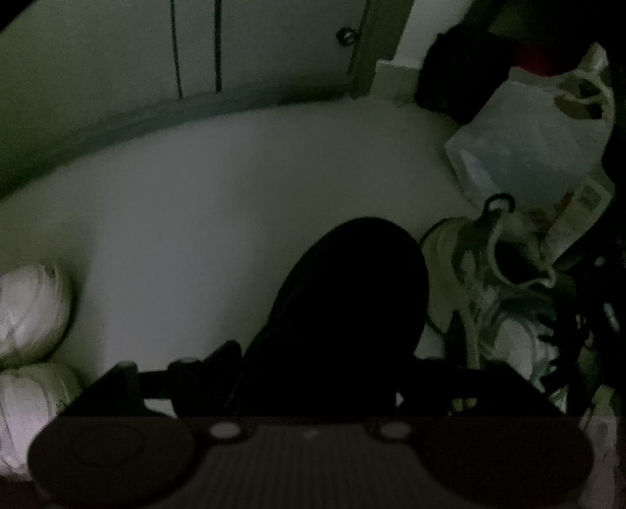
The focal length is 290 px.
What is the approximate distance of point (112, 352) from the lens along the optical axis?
21.3 cm

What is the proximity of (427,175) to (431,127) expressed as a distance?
0.487 ft

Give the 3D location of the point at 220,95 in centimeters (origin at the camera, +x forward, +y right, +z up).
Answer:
(35.2, -13.4, 26.8)

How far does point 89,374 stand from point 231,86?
1.346 ft

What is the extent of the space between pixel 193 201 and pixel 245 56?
9.06 inches

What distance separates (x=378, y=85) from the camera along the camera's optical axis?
1.423 feet

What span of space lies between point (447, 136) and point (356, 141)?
19.7 centimetres

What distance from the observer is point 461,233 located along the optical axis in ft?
0.78

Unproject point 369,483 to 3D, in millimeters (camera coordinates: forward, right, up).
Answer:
(43, 11, -38)

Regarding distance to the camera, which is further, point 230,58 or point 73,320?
point 230,58

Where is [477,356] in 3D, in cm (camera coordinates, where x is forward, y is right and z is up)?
(21.9, 14.6, -7.0)

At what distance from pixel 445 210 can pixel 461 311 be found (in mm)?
166

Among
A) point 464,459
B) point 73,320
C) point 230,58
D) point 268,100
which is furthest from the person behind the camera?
point 268,100

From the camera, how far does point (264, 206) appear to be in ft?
1.00

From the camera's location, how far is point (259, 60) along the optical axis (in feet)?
1.08

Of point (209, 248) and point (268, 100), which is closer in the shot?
point (209, 248)

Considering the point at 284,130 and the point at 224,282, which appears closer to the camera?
the point at 224,282

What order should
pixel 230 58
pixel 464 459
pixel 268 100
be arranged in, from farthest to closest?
pixel 268 100
pixel 230 58
pixel 464 459

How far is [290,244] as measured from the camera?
0.29 meters

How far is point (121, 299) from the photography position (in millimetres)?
236

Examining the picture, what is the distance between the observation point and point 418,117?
1.466 feet

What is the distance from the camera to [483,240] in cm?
20.4

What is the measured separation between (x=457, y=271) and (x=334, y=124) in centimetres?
28.8
